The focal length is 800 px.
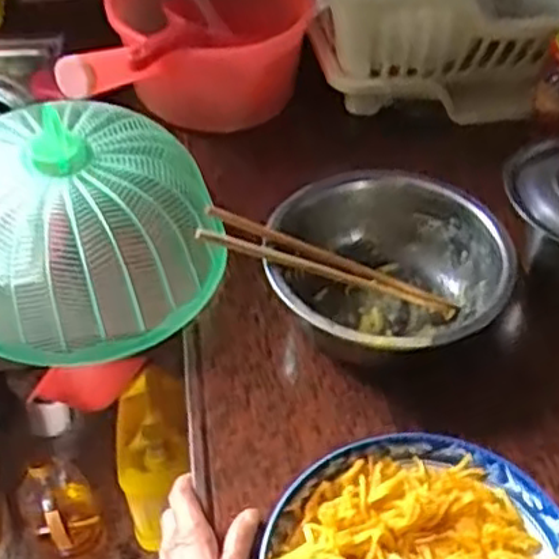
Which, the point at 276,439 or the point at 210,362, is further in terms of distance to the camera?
the point at 210,362

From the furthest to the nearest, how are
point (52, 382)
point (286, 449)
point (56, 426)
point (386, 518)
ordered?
point (56, 426) > point (52, 382) > point (286, 449) > point (386, 518)

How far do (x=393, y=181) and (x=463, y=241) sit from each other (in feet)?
0.268

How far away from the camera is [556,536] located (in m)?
0.522

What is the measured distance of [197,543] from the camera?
1.739 feet

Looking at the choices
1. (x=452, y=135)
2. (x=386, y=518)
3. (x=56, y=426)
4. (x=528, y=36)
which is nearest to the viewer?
(x=386, y=518)

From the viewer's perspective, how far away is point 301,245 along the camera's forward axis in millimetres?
667

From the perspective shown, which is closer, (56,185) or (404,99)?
(56,185)

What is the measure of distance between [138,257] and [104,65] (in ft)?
0.623

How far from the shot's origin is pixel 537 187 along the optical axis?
69.6 centimetres

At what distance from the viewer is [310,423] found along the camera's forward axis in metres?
0.641

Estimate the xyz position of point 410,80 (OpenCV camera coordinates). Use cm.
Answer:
(14.1, -21.3, 87.8)

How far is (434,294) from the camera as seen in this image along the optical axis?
70.9 centimetres

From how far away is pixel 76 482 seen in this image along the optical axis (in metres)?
1.296

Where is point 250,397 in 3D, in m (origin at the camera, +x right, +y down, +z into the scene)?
(-0.023, 0.097, 0.657)

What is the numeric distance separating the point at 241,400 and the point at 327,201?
197 millimetres

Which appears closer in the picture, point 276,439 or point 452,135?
point 276,439

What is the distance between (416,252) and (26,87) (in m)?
0.556

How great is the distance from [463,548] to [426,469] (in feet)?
0.208

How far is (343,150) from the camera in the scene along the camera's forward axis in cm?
94.5

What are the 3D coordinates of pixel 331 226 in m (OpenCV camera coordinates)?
(0.048, -0.048, 0.740)

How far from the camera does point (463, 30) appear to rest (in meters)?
0.836

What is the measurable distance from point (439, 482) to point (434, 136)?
1.627ft
